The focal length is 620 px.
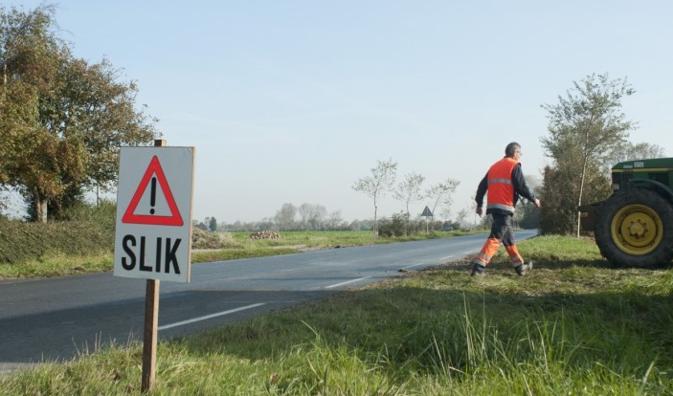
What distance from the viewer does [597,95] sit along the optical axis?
26295mm

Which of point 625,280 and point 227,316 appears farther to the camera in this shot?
point 625,280

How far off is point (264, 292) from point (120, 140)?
17437 mm

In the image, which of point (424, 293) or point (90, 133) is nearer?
point (424, 293)

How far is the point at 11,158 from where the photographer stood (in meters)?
18.6

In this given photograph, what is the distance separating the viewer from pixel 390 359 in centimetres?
463

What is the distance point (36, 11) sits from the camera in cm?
2170

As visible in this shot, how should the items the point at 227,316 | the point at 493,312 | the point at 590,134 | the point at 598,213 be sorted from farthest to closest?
the point at 590,134 → the point at 598,213 → the point at 227,316 → the point at 493,312

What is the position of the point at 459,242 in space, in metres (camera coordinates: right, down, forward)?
(6.25, 2.28, 31.57)

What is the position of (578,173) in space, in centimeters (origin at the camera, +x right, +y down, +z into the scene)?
(1108, -111, 2838)

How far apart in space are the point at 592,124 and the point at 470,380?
25.1 m

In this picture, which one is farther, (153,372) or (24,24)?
(24,24)

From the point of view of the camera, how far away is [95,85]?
81.2 ft

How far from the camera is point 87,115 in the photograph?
81.9 ft

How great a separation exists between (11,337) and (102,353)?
2.29 meters

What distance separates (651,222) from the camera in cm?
1170

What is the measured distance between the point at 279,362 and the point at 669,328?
357 centimetres

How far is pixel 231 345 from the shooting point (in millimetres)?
5176

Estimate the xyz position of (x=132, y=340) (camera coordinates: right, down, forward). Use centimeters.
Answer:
(-198, 138, 598)

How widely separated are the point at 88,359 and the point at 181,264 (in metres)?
1.30

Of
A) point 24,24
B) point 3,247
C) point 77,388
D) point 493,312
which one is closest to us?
point 77,388

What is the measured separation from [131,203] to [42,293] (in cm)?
750

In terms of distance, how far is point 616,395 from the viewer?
11.4ft
